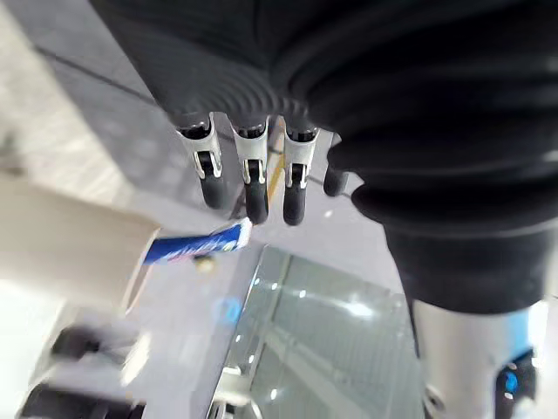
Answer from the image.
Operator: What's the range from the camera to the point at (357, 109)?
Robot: 6.0 cm.
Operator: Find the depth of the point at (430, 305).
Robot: 8.0 cm.
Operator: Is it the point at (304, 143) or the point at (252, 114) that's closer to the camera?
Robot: The point at (252, 114).
